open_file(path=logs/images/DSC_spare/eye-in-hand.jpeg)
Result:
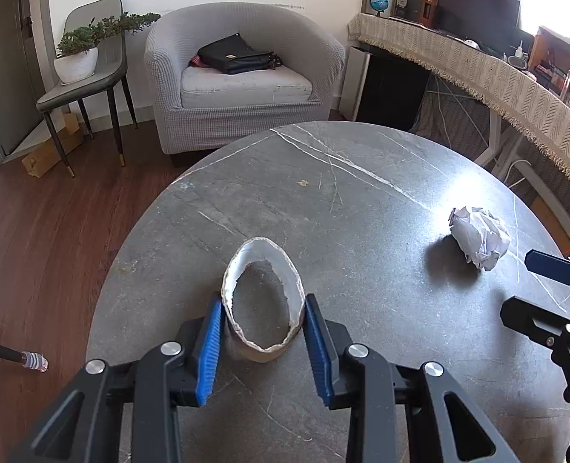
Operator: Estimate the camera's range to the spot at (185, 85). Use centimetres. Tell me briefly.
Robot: It's 74.9cm away.
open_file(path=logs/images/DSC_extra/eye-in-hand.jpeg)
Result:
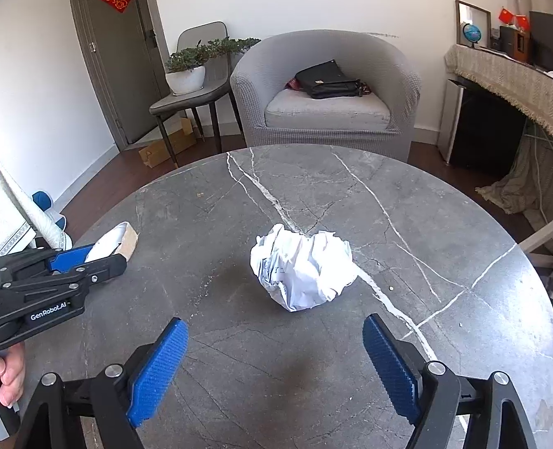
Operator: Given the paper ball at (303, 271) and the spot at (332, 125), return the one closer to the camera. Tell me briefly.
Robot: The paper ball at (303, 271), it seems.
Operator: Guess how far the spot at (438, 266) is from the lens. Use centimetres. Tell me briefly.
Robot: The spot at (438, 266) sits about 15.5cm away.
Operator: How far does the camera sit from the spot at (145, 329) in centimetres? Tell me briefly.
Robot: Roughly 14.7cm.
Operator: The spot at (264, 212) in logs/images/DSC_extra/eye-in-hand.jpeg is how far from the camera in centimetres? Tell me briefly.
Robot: Looks like 21.9cm.
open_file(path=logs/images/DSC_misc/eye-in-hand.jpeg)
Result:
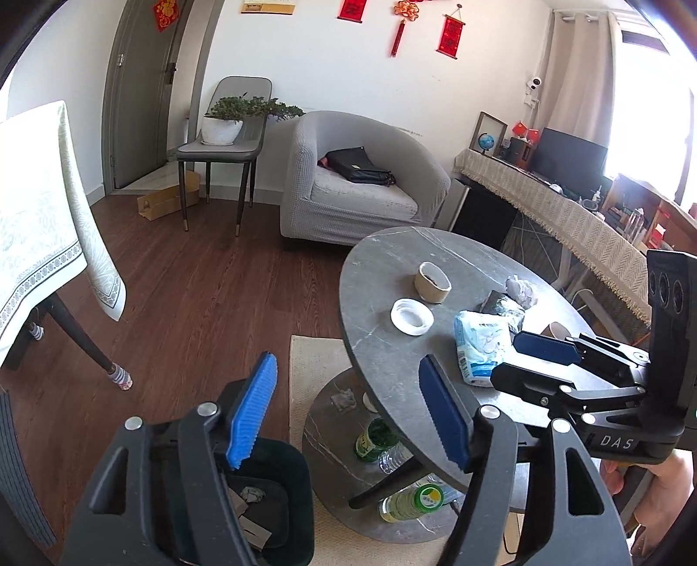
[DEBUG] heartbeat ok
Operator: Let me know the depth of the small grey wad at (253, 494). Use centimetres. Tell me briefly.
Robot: Depth: 42.3cm.
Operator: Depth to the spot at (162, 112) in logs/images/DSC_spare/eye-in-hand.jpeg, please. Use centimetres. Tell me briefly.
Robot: Its depth is about 76.5cm.
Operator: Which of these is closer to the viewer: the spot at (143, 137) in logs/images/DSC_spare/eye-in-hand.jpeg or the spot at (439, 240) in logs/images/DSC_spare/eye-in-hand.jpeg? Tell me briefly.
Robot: I'd say the spot at (439, 240) in logs/images/DSC_spare/eye-in-hand.jpeg.
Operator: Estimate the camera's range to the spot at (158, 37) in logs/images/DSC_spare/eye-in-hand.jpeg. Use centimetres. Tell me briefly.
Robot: 61.0cm or so.
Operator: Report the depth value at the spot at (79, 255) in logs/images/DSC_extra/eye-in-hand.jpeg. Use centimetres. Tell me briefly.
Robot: It's roughly 17.7cm from the lens.
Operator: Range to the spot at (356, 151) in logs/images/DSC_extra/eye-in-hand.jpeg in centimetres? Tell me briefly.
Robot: 28.2cm, roughly.
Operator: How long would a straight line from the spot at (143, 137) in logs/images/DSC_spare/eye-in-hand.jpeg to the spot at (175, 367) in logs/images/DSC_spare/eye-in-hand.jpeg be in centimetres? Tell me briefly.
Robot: approx 143.6cm
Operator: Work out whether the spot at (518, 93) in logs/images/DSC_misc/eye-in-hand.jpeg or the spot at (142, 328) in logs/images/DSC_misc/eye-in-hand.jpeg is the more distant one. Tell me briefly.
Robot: The spot at (518, 93) in logs/images/DSC_misc/eye-in-hand.jpeg is the farther one.
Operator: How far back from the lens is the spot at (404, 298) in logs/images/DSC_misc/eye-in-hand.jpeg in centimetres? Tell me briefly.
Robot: Maybe 28.0cm.
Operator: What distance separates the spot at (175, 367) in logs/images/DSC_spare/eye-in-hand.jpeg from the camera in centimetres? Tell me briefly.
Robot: Its depth is about 6.8cm.
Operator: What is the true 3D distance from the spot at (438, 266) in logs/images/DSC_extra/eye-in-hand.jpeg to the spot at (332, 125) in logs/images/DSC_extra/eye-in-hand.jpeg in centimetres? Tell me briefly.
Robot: 83.3cm or so.
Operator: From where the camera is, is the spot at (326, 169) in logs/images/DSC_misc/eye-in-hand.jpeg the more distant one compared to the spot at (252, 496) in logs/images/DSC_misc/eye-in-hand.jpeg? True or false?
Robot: True.
